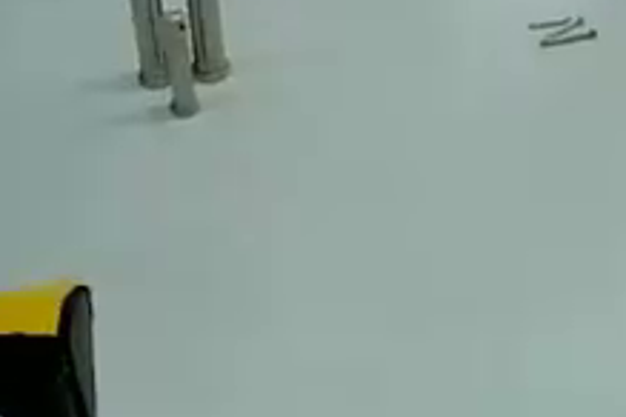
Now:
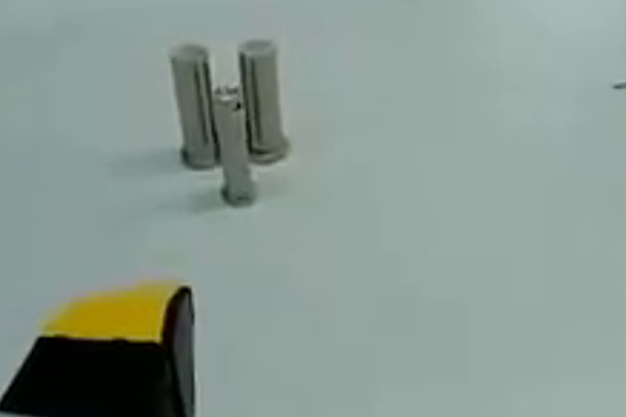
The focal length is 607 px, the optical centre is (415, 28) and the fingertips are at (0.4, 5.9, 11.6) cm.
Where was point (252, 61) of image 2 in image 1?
out of view
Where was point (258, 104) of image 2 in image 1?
[203, 31]
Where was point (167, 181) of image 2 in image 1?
[123, 99]
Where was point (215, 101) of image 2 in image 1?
[163, 25]
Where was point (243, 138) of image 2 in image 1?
[189, 60]
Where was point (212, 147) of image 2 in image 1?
[163, 69]
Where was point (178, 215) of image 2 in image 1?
[132, 127]
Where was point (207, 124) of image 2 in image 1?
[158, 49]
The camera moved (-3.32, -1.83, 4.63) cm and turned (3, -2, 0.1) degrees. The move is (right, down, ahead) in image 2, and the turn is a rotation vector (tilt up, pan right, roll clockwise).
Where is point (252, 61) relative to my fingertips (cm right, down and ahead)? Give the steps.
Match in image 1: out of view, so can't triangulate
Depth ≈ 28.7 cm
Right of the camera ≈ -7.9 cm
Down from the camera ≈ 1.6 cm
Offset = (right, down, depth) - fingertips = (-7.9, 1.6, 28.7) - (0.4, 5.9, 11.6) = (-8.3, -4.3, 17.1) cm
Is that point where the fingertips would close? no
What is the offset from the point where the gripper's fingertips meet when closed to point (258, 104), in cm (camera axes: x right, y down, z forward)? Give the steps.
Match in image 1: (203, 31)
Lens distortion: small
Corrected for the turn = (203, 31) rotated by (-3, 2, -0.1) degrees = (226, 63)
Disparity in y = 63 - 104 = -41 px
Pixels from centre = 63 - 28 = 35 px
Depth = (focal length × move down - pixels from centre × move ahead) / disparity = (607 × (-1.83) - 35 × 4.63) / (-41) = (-1110.81 - 162.05) / (-41) = -1272.86 / (-41) = 31.0 cm
Right of the camera ≈ -8.3 cm
Down from the camera ≈ 4.0 cm
Offset = (right, down, depth) - fingertips = (-8.3, 4.0, 31.0) - (0.4, 5.9, 11.6) = (-8.7, -1.9, 19.4) cm
Is that point where the fingertips would close? no
